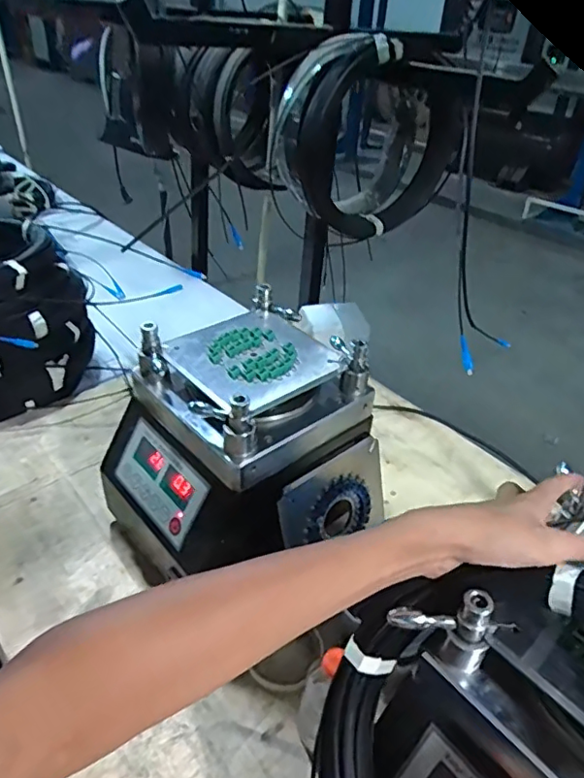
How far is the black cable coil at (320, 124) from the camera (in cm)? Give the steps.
Opposite edges: (364, 32), (364, 240)
Physical size: about 36.7 cm
Size in pixels = 240 - 32 = 208 px
Focal length: about 550 px
Distance = focal length * physical size / size in pixels = 550 * 36.7 / 208 = 97.0 cm
